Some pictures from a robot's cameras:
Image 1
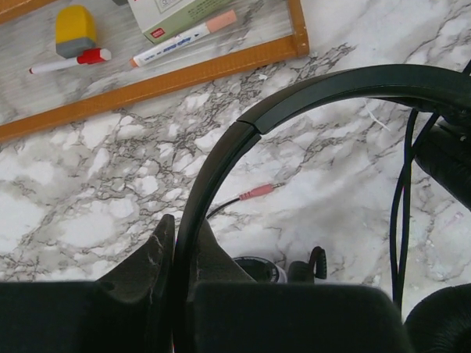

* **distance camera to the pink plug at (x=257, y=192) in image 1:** 35.3 centimetres
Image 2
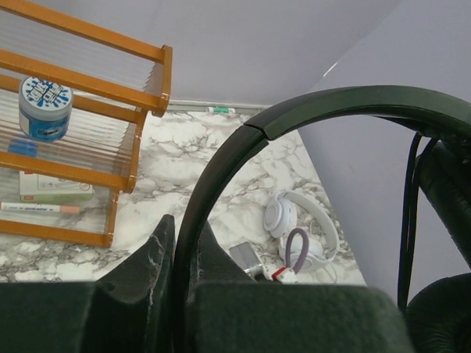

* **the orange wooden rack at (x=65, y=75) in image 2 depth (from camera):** 35.0 centimetres
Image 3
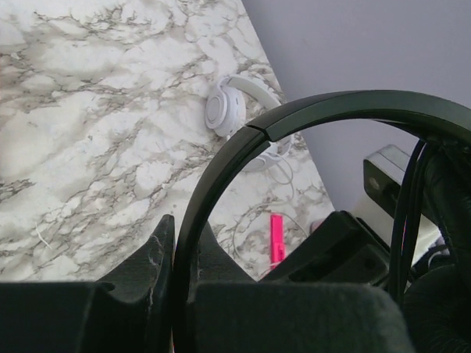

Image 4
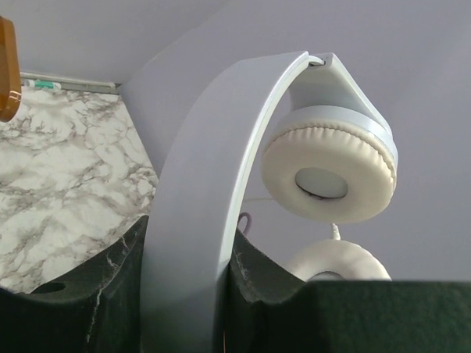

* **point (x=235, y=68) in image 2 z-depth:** 80.3 centimetres
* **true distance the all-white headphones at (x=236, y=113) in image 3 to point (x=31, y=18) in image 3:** 34.5 centimetres
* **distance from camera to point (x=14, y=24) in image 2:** 41.6 centimetres
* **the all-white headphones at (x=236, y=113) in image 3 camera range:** 57.8 centimetres
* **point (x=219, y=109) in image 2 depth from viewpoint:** 88.4 centimetres
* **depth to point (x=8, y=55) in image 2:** 32.6 centimetres
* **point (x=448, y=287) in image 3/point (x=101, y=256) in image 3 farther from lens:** point (x=101, y=256) in image 3
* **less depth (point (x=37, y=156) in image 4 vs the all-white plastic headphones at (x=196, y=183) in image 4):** the all-white plastic headphones at (x=196, y=183) in image 4
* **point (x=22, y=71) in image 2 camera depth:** 32.9 centimetres
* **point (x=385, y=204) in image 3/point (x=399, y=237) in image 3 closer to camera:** point (x=399, y=237) in image 3
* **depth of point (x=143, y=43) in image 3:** 58.4 centimetres
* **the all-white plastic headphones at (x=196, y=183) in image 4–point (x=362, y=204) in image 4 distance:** 14.3 centimetres
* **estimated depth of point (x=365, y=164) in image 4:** 19.0 centimetres
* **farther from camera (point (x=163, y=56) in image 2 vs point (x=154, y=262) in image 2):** point (x=163, y=56) in image 2
